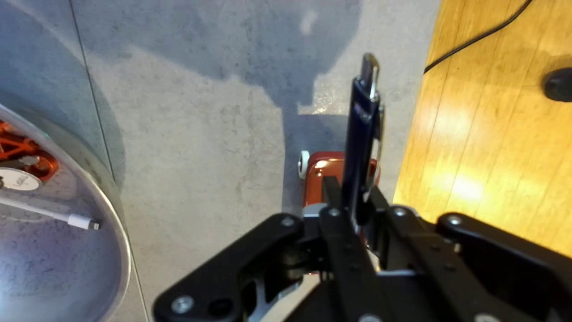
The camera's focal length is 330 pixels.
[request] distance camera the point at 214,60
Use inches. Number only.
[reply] 8.3
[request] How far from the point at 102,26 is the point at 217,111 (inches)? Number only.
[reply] 3.3
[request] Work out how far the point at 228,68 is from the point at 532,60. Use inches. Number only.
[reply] 46.8
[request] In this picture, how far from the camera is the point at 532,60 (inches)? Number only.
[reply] 41.0
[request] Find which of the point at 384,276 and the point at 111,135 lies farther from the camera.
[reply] point at 111,135
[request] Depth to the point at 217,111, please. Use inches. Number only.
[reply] 9.0
